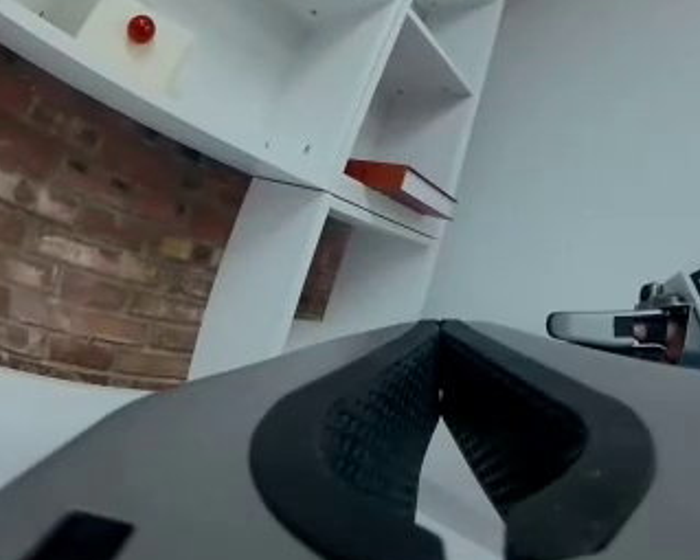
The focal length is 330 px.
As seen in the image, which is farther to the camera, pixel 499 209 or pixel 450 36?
pixel 499 209

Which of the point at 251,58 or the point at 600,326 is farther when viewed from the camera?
the point at 251,58

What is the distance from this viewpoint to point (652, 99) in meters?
0.56

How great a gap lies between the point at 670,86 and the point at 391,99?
0.80m

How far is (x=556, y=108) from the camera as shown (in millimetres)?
760

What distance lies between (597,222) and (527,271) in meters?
0.23

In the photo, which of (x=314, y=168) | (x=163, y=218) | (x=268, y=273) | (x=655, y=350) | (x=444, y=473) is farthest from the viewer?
(x=444, y=473)

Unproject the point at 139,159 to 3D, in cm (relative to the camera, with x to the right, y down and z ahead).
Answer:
(-37.3, -17.9, 52.9)

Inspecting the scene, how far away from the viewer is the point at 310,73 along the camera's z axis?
50.1 centimetres

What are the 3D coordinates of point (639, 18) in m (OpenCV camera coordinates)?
(0.892, -0.766, 0.549)

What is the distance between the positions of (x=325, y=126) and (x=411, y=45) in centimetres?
25.3

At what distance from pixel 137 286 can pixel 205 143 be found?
32.9 cm

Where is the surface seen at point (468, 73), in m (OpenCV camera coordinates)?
(0.257, -0.461, 0.614)

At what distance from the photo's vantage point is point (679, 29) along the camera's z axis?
0.47 meters

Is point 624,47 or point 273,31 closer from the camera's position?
point 273,31

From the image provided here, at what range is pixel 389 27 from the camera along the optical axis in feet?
1.30

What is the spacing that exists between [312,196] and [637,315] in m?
0.40

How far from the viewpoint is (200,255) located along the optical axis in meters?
0.66

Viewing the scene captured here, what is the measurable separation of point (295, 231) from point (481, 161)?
2.390ft

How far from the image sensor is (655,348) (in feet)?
0.71

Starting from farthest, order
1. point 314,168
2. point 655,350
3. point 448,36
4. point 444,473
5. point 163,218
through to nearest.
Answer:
point 444,473
point 448,36
point 163,218
point 314,168
point 655,350

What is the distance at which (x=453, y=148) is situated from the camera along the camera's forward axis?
613 mm

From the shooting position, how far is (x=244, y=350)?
0.50 meters
